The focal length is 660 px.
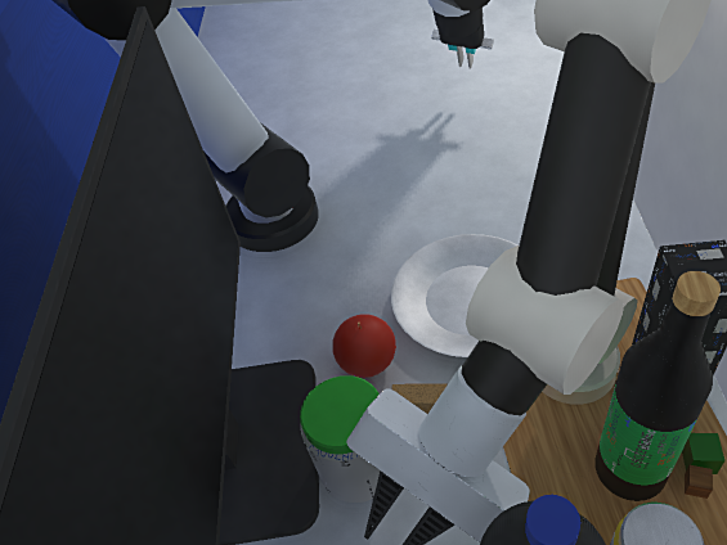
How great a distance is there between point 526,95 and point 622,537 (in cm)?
83.9

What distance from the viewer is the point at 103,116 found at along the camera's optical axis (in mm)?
532

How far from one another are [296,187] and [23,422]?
622mm

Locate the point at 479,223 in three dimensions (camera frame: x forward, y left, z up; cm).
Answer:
(96.5, -17.2, 7.4)

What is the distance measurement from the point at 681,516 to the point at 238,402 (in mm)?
501

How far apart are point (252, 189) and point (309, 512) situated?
0.42 meters

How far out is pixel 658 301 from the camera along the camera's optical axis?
67.6 cm

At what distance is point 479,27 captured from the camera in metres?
0.99

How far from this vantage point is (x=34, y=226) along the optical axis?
0.75 meters

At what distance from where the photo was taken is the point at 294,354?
0.85 m

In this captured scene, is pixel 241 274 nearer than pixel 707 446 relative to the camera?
No

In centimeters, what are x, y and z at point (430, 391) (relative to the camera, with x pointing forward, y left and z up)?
(73.9, -7.6, -13.5)

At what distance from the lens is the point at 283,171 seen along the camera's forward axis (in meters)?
0.91

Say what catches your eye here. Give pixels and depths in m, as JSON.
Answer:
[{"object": "block", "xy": [698, 481], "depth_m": 0.639}, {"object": "jar", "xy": [331, 433], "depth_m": 0.627}]

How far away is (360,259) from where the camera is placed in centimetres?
95.0

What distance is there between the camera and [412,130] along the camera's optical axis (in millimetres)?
1138
